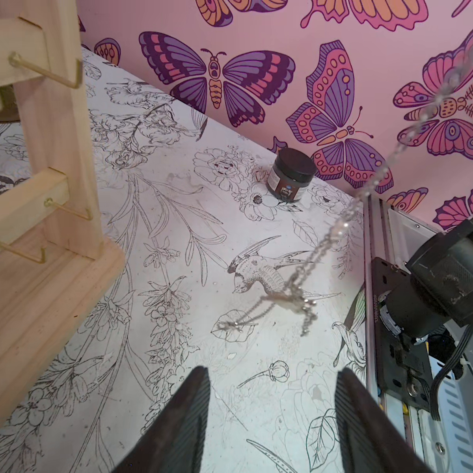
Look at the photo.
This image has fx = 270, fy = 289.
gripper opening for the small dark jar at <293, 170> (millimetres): 64
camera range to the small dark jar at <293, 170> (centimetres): 41.8
